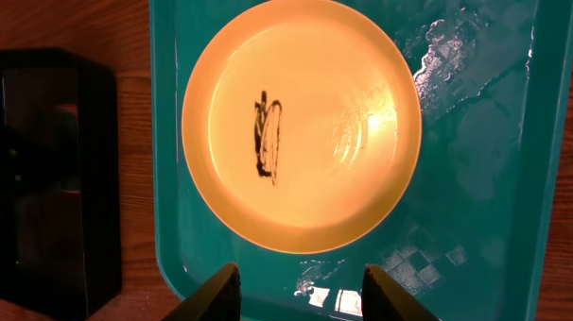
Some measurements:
From the end effector fingertips to the small dark scribble seen at (268, 112) it is 0.17 metres.
The fingertips would come level with the turquoise tray seen at (457, 244) after a forward move of 0.10 metres.
The TCP must translate sideways to align with the turquoise tray seen at (457, 244), by 0.11 metres right.
The straight-line distance between the gripper tips and the pale plate seen at (301, 105) is 0.17 metres.
